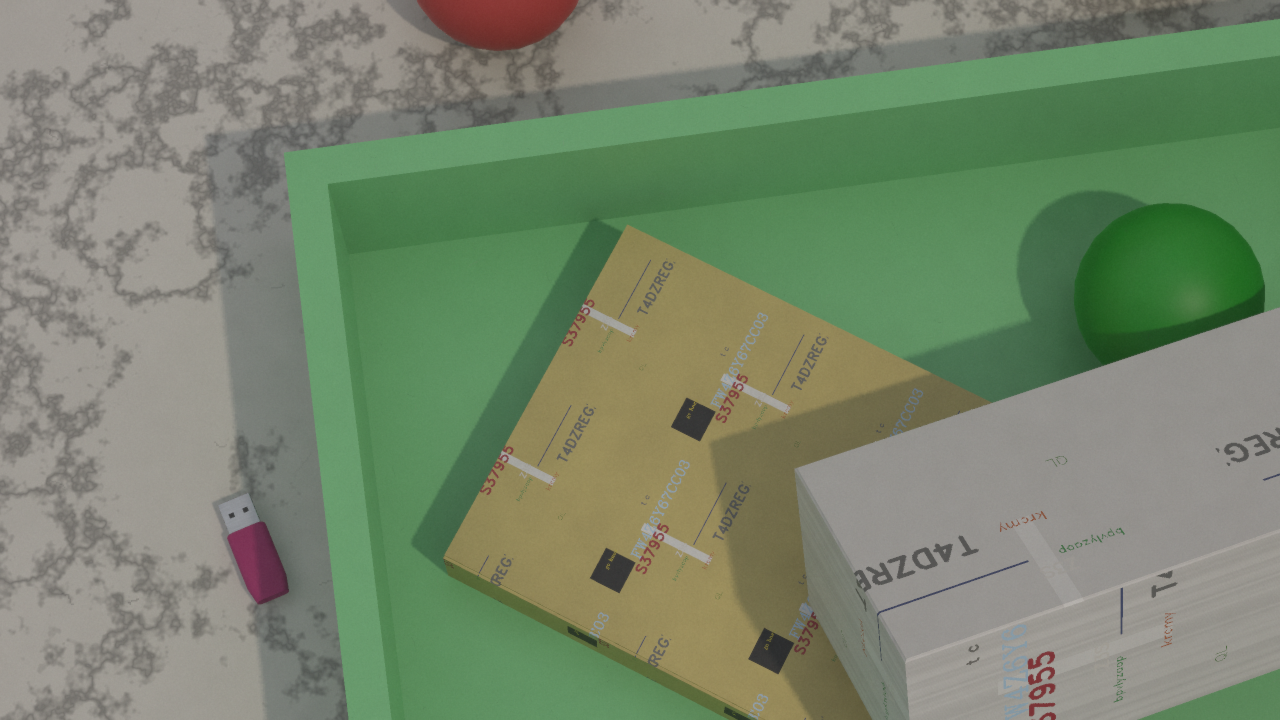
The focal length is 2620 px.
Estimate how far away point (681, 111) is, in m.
0.91
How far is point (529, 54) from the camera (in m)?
1.00
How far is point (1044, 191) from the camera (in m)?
0.98
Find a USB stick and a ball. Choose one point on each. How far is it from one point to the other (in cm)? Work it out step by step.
USB stick: pixel (254, 550), depth ≈ 93.1 cm
Ball: pixel (1163, 280), depth ≈ 89.9 cm
Gap in the image plane ≈ 33.0 cm
Depth gap = 93.1 - 89.9 = 3.2 cm
Total distance = sqrt(gap in the image plane^2 + depth gap^2) = sqrt(33.0^2 + 3.2^2) = 33.2 cm
